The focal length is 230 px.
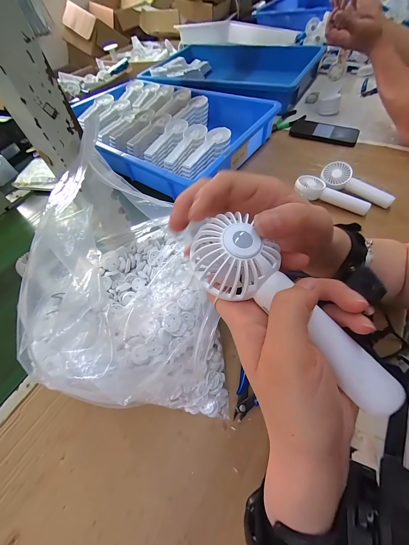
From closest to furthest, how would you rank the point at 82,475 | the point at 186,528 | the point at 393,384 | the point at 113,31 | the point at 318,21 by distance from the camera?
the point at 393,384
the point at 186,528
the point at 82,475
the point at 318,21
the point at 113,31

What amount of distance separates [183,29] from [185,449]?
1.31m

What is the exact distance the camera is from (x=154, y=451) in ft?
0.92

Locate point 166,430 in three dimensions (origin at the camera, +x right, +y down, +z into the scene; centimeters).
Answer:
(-4.7, 19.7, 29.1)

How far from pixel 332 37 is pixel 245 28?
14.81 inches

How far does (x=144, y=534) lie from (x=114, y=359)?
0.19 meters

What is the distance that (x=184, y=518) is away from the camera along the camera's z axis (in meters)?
0.25

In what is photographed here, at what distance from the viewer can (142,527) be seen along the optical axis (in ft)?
0.81

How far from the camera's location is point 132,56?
100.2 centimetres

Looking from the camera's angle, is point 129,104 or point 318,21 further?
point 318,21

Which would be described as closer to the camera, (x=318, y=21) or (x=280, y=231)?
(x=280, y=231)

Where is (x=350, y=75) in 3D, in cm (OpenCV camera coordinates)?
(53.6, -72.4, 85.6)

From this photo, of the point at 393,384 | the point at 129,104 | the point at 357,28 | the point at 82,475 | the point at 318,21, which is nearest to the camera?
the point at 393,384

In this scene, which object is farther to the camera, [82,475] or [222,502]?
[82,475]

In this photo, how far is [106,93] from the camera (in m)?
0.71

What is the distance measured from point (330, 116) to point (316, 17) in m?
0.65

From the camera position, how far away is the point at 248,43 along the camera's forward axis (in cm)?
85.9

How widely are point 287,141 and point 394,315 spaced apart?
0.51 m

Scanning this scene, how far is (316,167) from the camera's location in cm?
55.7

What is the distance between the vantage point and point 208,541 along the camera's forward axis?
23.5 cm

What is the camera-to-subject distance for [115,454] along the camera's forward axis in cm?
28.2

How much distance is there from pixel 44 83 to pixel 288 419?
12.06 inches

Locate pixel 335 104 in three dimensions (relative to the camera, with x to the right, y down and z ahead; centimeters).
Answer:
(37.6, -48.4, 66.8)
